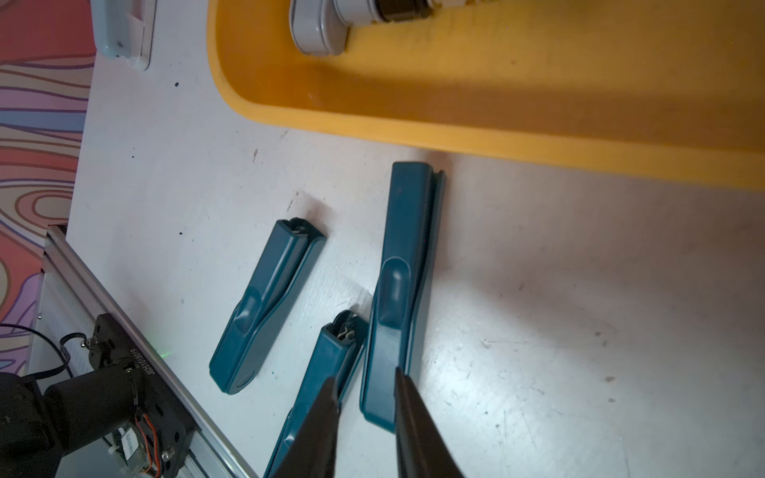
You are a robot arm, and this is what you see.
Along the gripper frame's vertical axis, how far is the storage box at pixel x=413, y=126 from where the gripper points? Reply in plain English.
The up/down offset of the storage box at pixel x=413, y=126 from the tool axis, in gripper coordinates, is 7.8 cm up.

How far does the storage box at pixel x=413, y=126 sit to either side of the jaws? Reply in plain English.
The left-right offset of the storage box at pixel x=413, y=126 with respect to the end effector is 1.4 cm to the right.

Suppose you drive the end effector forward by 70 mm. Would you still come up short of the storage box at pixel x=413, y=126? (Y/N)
N

